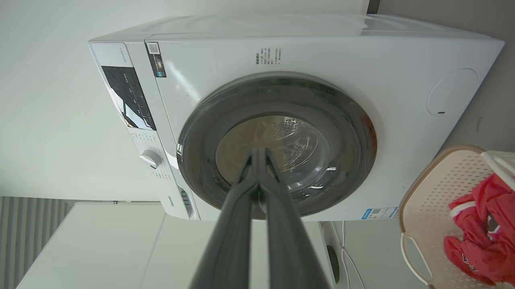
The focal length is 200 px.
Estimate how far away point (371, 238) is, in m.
0.90
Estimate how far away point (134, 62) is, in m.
0.38
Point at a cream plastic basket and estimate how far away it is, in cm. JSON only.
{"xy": [464, 163], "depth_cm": 38.8}
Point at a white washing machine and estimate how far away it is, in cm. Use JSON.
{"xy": [340, 89], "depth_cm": 37.0}
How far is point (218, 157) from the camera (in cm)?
52.8
